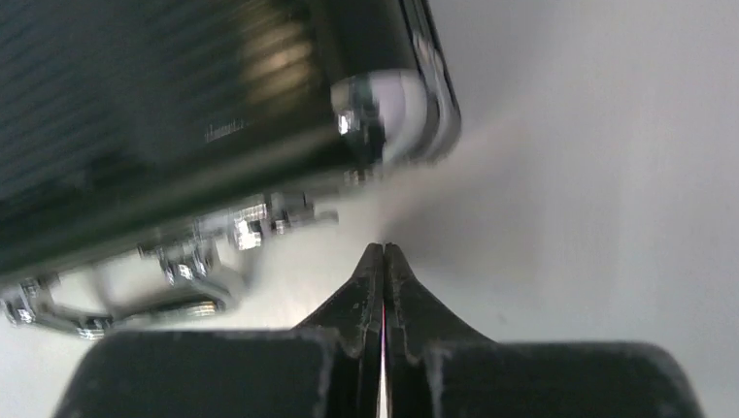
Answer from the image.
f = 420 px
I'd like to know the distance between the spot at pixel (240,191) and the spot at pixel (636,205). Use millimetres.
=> 111 millimetres
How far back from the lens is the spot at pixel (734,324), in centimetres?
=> 11.4 centimetres
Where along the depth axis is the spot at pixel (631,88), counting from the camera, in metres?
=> 0.117 metres
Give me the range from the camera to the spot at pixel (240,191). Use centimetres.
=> 9.5 centimetres
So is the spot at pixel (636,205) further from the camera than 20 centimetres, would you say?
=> No
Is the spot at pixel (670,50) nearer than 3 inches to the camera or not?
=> No
